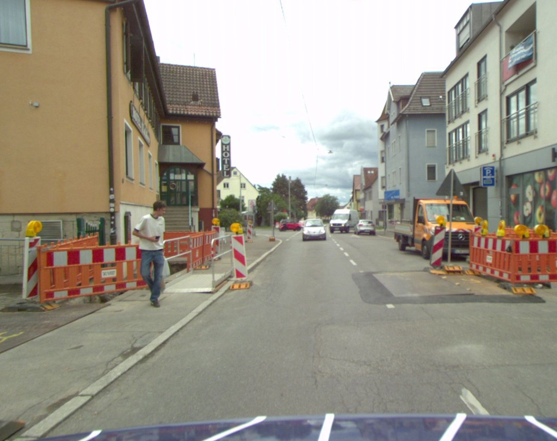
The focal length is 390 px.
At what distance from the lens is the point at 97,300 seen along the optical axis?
7854 mm

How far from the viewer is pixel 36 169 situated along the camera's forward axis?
976 centimetres

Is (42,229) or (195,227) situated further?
(195,227)

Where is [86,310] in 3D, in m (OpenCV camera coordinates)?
(-3.90, 1.88, 8.81)

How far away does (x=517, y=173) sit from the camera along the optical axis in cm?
1545

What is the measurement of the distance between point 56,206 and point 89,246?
159cm

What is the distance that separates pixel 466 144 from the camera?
21636 mm

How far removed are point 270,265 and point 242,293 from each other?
18.3 feet

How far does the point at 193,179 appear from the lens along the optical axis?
71.5 ft

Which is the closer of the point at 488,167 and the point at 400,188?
the point at 488,167

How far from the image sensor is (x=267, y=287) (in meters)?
10.0

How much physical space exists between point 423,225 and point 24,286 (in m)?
11.9

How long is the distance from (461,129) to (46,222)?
71.5 feet

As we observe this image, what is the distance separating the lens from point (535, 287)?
7315 millimetres

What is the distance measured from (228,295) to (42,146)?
5.45 m

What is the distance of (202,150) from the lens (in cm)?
2383

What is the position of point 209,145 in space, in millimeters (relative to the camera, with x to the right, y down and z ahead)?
(-3833, -4415, 23907)

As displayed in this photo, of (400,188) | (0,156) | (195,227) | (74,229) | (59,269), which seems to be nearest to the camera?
(59,269)

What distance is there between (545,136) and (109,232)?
14.9 m

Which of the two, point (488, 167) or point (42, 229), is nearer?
point (42, 229)

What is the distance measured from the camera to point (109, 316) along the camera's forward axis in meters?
7.45

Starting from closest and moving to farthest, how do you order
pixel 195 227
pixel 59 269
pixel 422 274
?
pixel 59 269 < pixel 422 274 < pixel 195 227

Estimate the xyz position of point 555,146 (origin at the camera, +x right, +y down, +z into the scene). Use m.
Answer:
(10.02, -2.65, 12.73)
